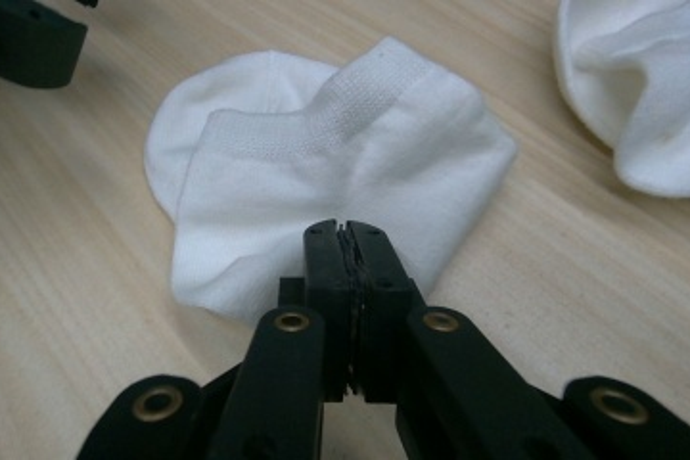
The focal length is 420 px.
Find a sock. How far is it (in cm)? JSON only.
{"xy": [388, 156], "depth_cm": 10.7}
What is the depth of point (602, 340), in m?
0.106
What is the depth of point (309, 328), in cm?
6.7
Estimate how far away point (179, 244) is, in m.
0.109
